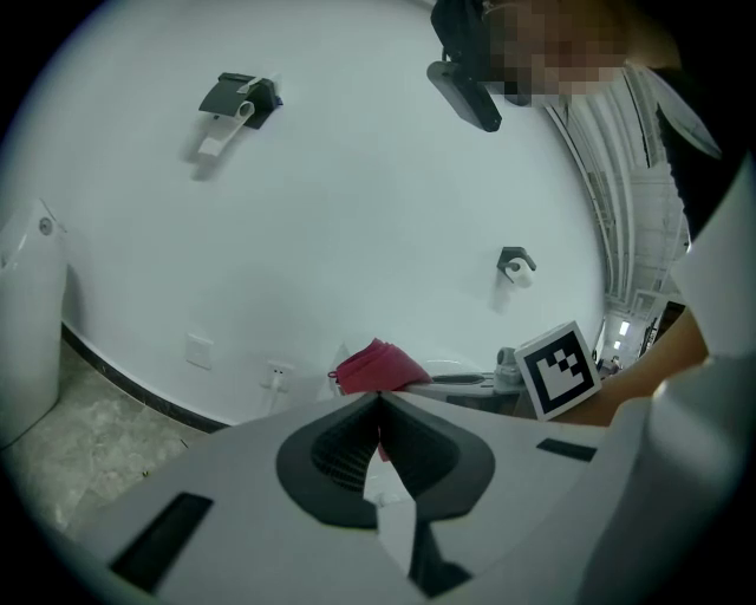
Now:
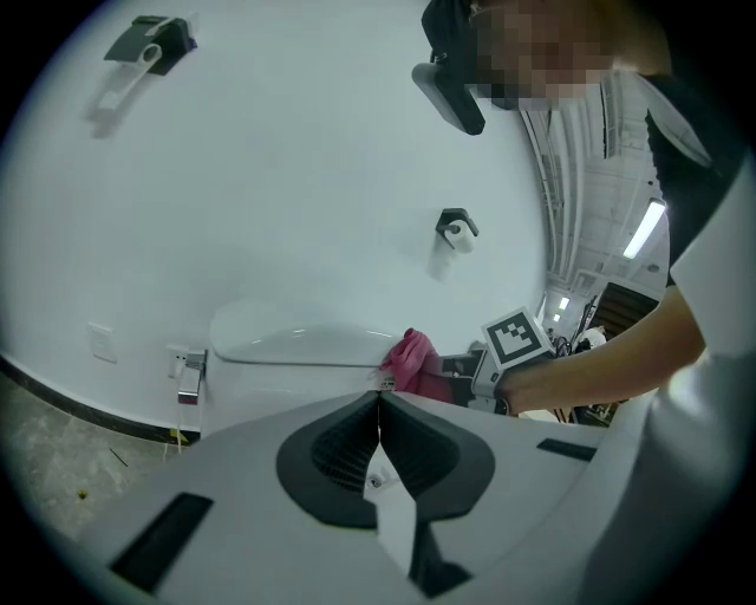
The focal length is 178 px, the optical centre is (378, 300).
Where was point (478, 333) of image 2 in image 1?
hidden
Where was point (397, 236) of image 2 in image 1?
[465, 276]
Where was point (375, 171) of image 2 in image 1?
[446, 221]
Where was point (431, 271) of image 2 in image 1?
[493, 305]
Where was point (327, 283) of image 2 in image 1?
[408, 317]
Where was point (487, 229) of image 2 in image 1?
[543, 262]
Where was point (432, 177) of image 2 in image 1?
[493, 219]
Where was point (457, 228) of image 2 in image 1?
[517, 266]
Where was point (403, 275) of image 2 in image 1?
[469, 310]
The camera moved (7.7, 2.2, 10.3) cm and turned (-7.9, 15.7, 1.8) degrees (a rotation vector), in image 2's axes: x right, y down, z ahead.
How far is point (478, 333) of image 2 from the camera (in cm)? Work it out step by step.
Same point in image 1: hidden, so can't triangulate
Depth ≈ 128.2 cm
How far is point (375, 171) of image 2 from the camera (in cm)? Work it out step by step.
Same point in image 1: (446, 221)
Lens distortion: too large to triangulate
Depth ≈ 45.4 cm
